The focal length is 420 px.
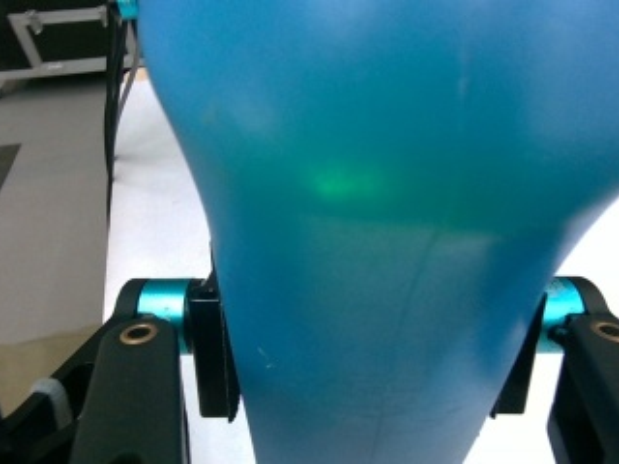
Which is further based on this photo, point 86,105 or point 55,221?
point 86,105

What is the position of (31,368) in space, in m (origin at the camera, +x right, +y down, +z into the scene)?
(-0.271, 0.133, 0.404)

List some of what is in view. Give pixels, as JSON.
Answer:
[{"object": "bottle", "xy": [395, 194]}]

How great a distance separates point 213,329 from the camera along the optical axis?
0.084 m

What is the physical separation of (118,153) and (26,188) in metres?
1.420

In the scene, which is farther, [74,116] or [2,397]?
[74,116]

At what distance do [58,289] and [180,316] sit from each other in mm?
1376

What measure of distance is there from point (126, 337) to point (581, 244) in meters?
0.399

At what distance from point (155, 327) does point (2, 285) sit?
58.84 inches

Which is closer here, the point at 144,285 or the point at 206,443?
the point at 144,285

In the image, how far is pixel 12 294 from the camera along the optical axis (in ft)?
4.016

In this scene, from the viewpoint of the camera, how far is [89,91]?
211.7 cm

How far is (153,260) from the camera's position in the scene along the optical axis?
354mm

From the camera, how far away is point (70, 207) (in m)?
1.503

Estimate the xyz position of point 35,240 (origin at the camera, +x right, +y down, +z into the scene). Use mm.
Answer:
(-915, 29, 1383)

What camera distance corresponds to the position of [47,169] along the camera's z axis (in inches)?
65.47

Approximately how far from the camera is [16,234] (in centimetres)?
140.1

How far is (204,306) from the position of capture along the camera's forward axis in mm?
82
